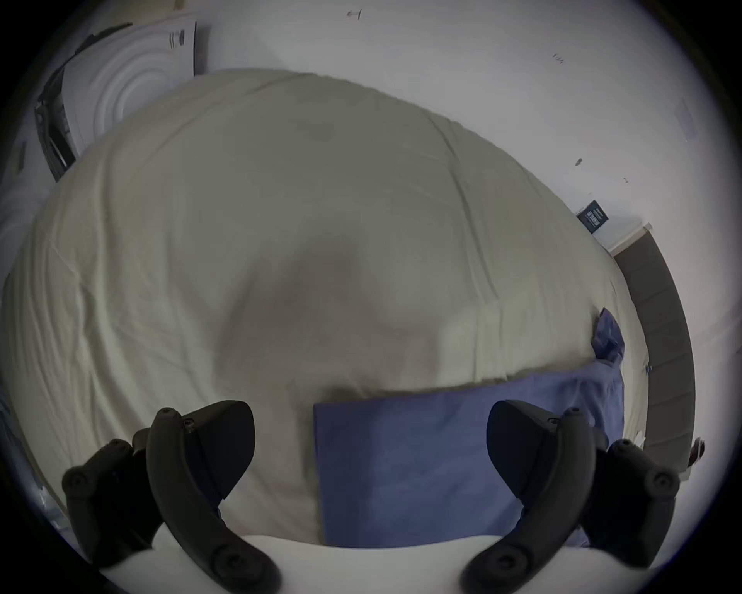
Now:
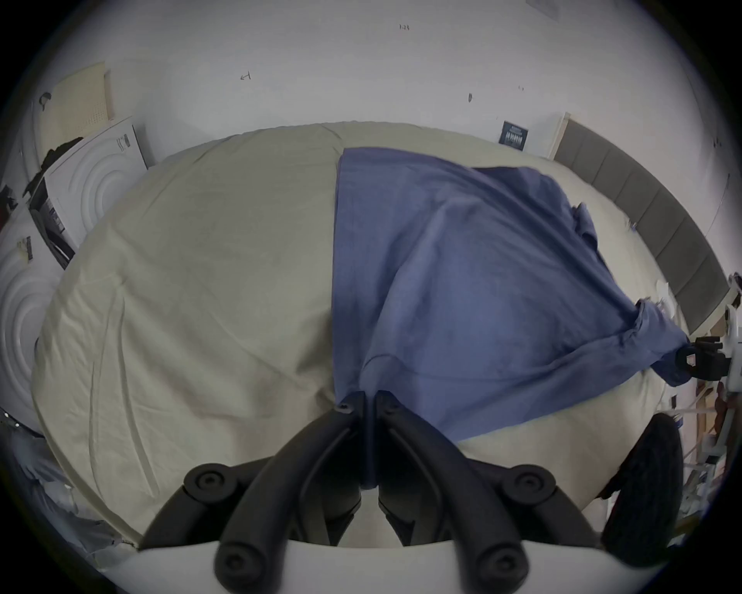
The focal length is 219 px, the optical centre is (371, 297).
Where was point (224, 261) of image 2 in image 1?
[264, 415]
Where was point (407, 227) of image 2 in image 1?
hidden
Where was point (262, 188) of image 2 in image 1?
[344, 219]
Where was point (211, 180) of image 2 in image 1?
[257, 140]
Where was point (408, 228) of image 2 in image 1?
hidden
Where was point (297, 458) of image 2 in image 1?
on the gripper
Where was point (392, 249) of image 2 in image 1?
hidden
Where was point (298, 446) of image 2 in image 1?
on the gripper
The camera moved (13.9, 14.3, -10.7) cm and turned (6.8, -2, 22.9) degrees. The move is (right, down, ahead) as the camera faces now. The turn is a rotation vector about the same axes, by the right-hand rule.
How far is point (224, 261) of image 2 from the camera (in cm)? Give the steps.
In image 1: (264, 415)
Lens distortion: too large to triangulate
Depth ≈ 20.9 cm
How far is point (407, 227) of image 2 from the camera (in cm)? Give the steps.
In image 1: hidden, so can't triangulate
Depth ≈ 24.0 cm
